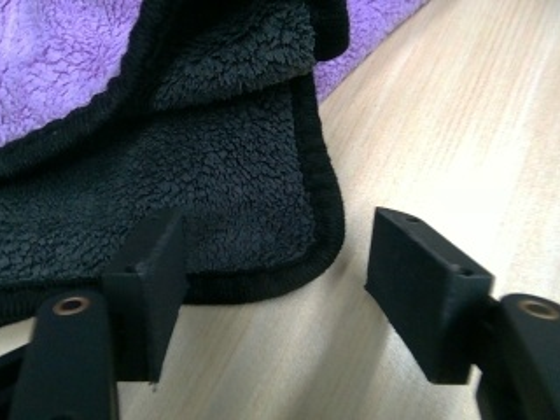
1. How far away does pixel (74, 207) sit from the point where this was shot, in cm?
The depth is 10 cm.
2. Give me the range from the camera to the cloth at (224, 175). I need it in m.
Looks like 0.12 m.
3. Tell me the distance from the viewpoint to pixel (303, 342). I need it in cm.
Roughly 11 cm from the viewpoint.
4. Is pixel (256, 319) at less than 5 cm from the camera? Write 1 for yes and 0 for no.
0
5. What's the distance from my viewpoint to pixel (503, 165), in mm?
131 mm from the camera.
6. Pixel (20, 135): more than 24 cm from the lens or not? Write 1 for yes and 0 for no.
0
